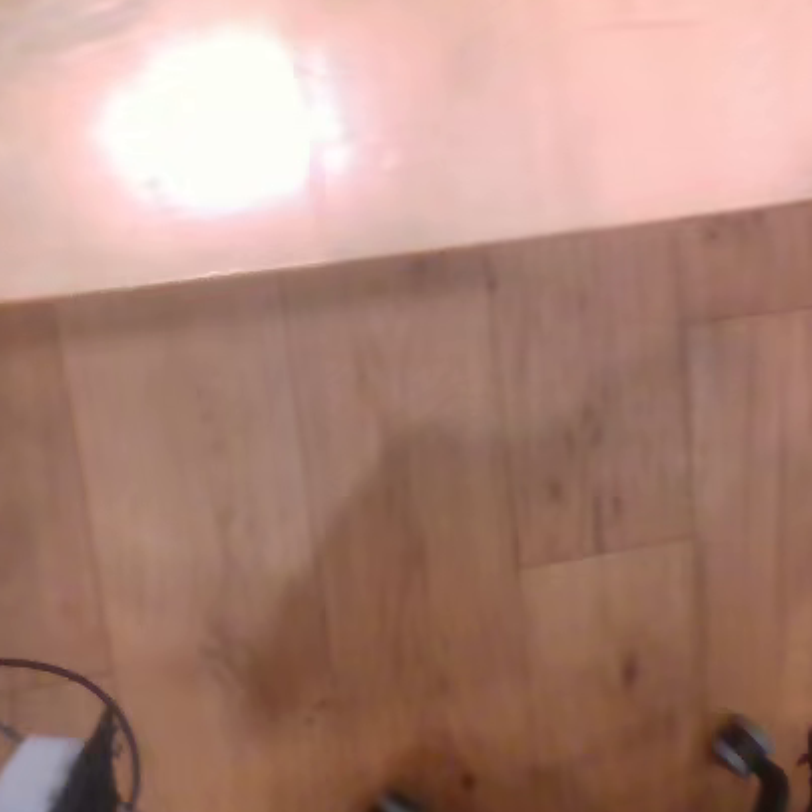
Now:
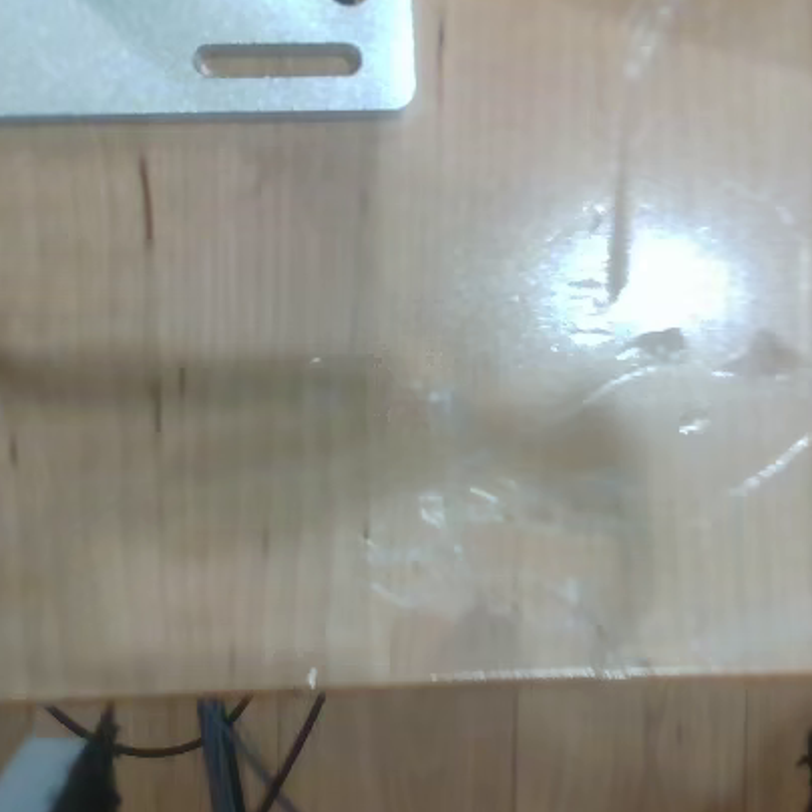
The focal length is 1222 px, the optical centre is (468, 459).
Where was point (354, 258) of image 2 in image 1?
out of view
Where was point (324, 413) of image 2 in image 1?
out of view
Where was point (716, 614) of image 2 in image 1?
out of view
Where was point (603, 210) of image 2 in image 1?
out of view
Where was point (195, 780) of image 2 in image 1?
out of view
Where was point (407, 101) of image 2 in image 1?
out of view
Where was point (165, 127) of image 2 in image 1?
out of view
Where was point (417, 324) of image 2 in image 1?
out of view
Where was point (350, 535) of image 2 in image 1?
out of view
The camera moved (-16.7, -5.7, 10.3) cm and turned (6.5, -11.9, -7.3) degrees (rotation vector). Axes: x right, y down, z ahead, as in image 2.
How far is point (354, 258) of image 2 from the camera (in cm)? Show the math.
In image 1: out of view, so can't triangulate
Depth ~ 24.9 cm
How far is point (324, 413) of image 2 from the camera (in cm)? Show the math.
In image 1: out of view, so can't triangulate
Depth ~ 25.2 cm
